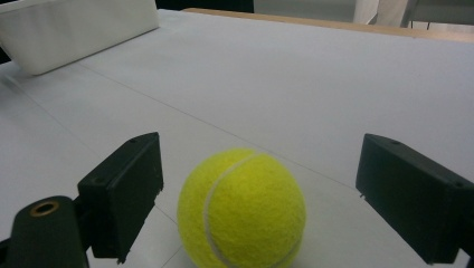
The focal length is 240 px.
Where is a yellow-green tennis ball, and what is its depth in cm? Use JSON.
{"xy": [243, 212], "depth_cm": 10.8}
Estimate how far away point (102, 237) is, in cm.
7.1
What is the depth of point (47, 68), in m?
0.39
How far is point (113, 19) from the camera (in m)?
0.43
